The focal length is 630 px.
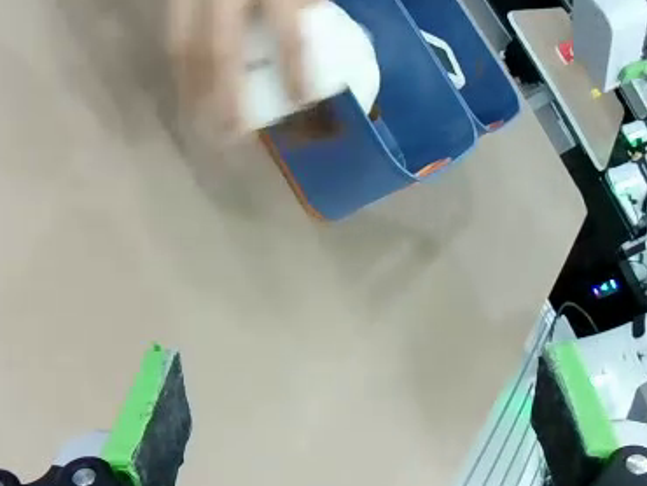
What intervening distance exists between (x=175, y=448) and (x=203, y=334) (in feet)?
0.899

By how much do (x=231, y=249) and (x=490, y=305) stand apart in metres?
0.354

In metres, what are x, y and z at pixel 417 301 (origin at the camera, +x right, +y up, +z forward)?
(0.086, -0.055, 0.583)

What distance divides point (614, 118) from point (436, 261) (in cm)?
221.8

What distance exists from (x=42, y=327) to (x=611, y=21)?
0.536 m

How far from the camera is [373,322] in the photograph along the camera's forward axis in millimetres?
525

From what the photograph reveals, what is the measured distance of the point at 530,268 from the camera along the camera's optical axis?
0.812 meters

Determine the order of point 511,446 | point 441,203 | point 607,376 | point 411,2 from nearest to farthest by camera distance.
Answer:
point 441,203 < point 411,2 < point 511,446 < point 607,376

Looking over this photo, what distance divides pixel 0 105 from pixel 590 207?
75.14 inches

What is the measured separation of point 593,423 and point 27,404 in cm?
27.7

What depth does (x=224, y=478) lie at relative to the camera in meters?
0.361

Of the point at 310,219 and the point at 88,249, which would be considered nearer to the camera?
the point at 88,249

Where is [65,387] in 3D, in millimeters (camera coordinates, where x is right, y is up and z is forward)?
(-136, -78, 312)

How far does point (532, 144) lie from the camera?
3.414 ft

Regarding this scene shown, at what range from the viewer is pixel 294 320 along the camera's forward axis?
1.508 feet

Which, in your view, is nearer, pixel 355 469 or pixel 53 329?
pixel 53 329

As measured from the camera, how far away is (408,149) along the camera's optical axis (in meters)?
0.658

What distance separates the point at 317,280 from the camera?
1.627 ft

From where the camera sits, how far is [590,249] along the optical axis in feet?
6.433

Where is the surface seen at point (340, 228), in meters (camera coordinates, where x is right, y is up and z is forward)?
(0.014, 0.013, 0.543)

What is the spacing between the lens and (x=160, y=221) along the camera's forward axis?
0.405 meters

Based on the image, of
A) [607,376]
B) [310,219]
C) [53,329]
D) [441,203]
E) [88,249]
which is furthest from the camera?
[607,376]

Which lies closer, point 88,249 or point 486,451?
point 88,249
